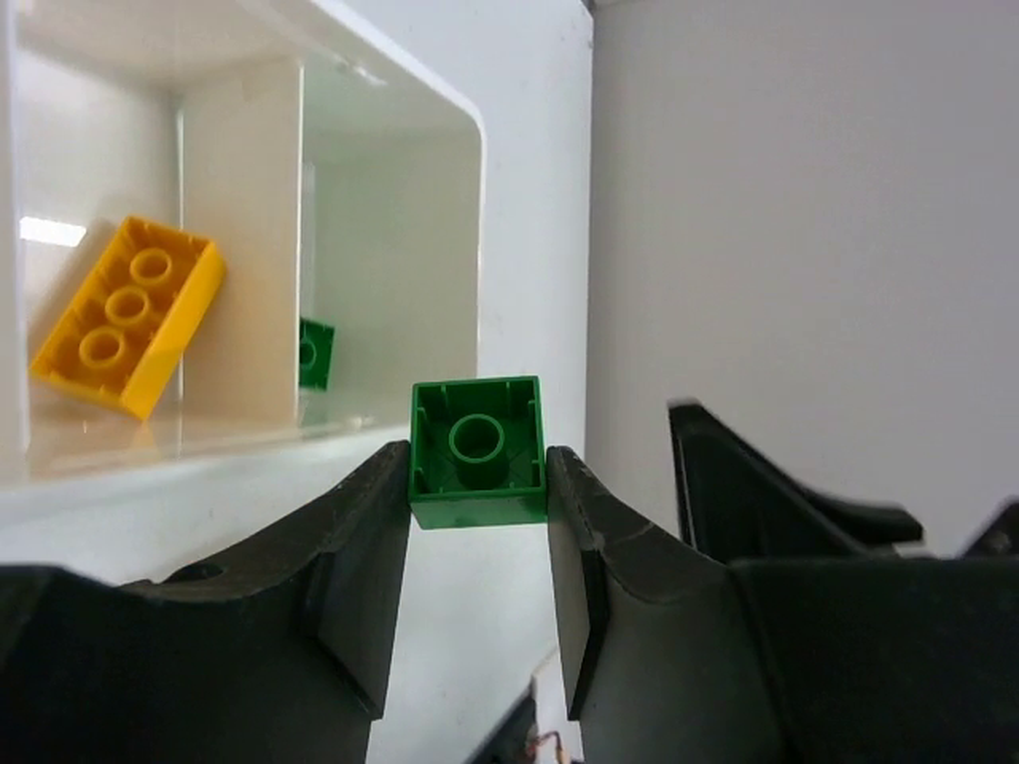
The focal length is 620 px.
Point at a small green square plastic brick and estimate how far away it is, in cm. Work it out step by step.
Pixel: (475, 428)
Opposite edges: (471, 381), (480, 526)
Apparent size = sqrt((480 - 471)**2 + (526 - 381)**2) = 145 px
Real size ~ 3.5 cm
Depth = focal length * real size / apparent size = 620 * 3.5 / 145 = 15.0 cm
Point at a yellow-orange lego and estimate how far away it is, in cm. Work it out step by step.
Pixel: (121, 335)
Opposite edges: (85, 399), (179, 229)
Apparent size = sqrt((179 - 85)**2 + (399 - 229)**2) = 194 px
Real size ~ 6.5 cm
Depth = focal length * real size / apparent size = 620 * 6.5 / 194 = 20.8 cm
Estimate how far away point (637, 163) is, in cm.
71.0
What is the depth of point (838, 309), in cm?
63.1
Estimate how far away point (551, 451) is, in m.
0.138
